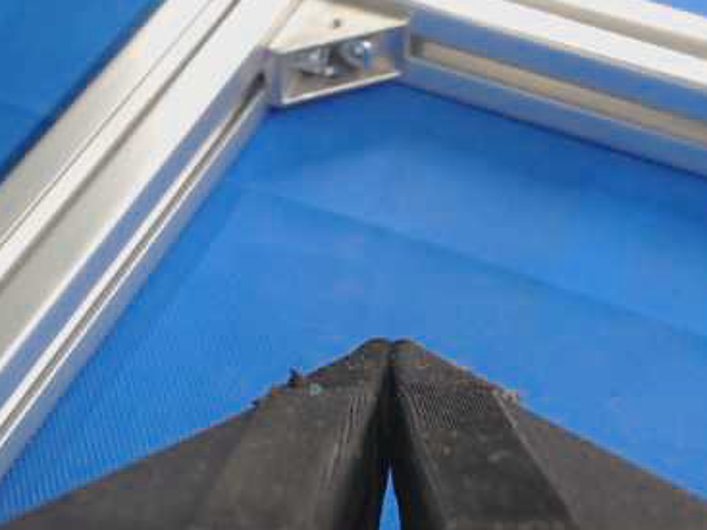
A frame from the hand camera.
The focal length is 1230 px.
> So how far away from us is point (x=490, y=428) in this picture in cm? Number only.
10.4
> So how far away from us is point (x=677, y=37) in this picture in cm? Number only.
32.3
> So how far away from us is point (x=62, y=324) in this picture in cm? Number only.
25.7
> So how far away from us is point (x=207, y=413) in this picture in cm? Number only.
26.2
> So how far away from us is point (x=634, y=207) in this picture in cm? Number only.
31.3
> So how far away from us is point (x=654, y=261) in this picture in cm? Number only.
30.0
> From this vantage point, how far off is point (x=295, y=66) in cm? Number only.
32.9
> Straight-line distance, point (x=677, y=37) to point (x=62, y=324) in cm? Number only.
17.5
